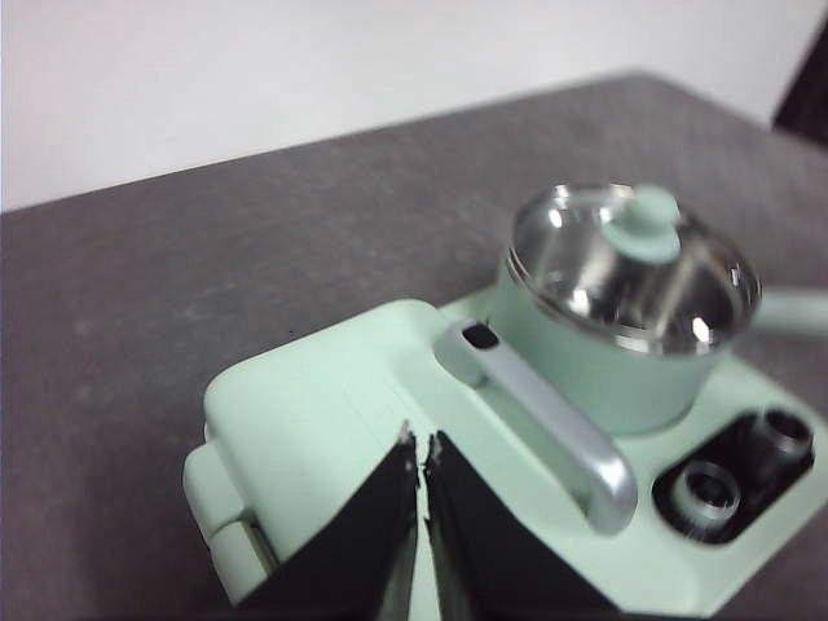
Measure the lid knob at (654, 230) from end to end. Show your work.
True size ≈ 4.6 cm
Endpoints: (624, 205), (679, 251)
Size in the image = sqrt((679 - 624)^2 + (251 - 205)^2) = 72 px
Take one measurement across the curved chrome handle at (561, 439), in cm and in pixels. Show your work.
True size ≈ 13.7 cm
Endpoints: (454, 324), (632, 515)
Size in the image = sqrt((632 - 454)^2 + (515 - 324)^2) = 261 px
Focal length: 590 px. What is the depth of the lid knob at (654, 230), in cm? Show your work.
Distance from the camera = focal length * true size / size in the image = 590 * 4.6 / 72 = 37.7 cm
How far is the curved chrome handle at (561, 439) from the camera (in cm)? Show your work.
Distance from the camera = focal length * true size / size in the image = 590 * 13.7 / 261 = 31.0 cm
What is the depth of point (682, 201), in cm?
71.2
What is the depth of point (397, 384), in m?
0.353
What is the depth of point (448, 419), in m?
0.335
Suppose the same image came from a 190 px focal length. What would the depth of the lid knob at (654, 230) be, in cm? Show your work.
Distance from the camera = focal length * true size / size in the image = 190 * 4.6 / 72 = 12.1 cm
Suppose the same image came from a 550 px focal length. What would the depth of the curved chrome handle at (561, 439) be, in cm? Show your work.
Distance from the camera = focal length * true size / size in the image = 550 * 13.7 / 261 = 28.9 cm
